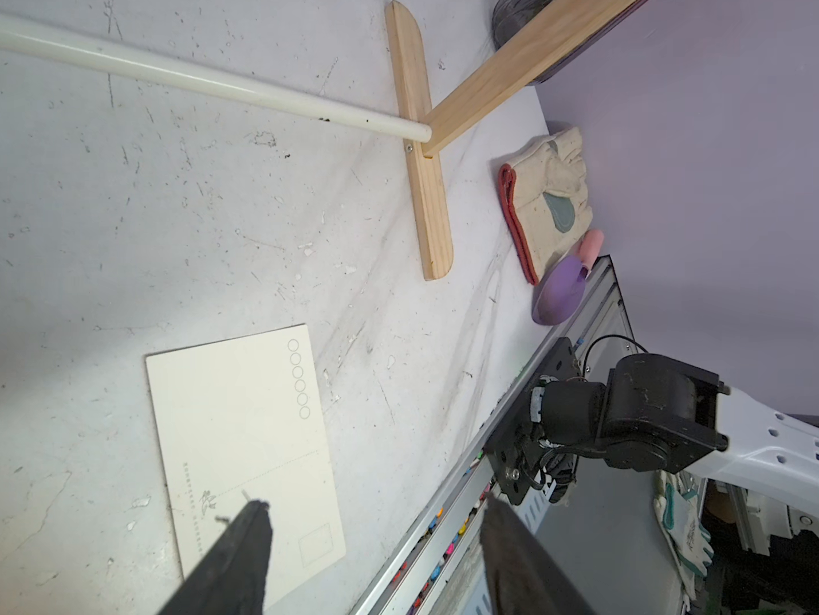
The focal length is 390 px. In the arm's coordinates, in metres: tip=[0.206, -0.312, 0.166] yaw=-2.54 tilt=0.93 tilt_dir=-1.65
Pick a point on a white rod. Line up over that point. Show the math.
White rod: pixel (77, 52)
Spot straight below the gripper: (205, 449)
Error right in the picture ≈ -0.077 m
Error up in the picture ≈ 0.181 m
Picture right, in the arm's axes = (cos(yaw), sin(yaw)) = (cos(-2.54), sin(-2.54)) = (-0.824, -0.566)
Picture up, in the arm's axes = (-sin(yaw), cos(yaw)) = (0.566, -0.824)
Move = error right × picture right + error up × picture up = -0.077 × (-0.824, -0.566) + 0.181 × (0.566, -0.824) = (0.166, -0.106) m
Goal = tip + move = (0.206, -0.312) + (0.166, -0.106) = (0.372, -0.418) m
Distance to move = √(0.166² + (-0.106)²) = 0.197 m
Lined up before moving (within 0.02 m)? 0.197 ≥ 0.02, so no
